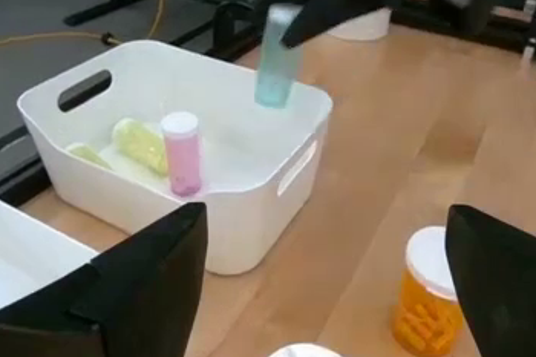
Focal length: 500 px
the 3d offset from hand to the white cap at (426, 259) in hand frame
Right 64 mm, down 88 mm, forward 124 mm.
Is the smooth white bin at (264, 141) less than 100 mm from the gripper's fingertips?
No.
Measured only along the gripper's pointing direction, how far away from the fingertips is the orange bottle at (426, 322)?
121 mm.
Is the slim pinkish bottle at (181, 126) left or right of the gripper, and by how much?
Left 82 mm.
How do I reposition the tool tip sideways and up or down so it's aimed at the orange bottle at (426, 322)?
Right 67 mm, down 125 mm.
How far forward along the tool axis does the slim pinkish bottle at (181, 126) sit relative to the gripper's fingertips?
232 mm.
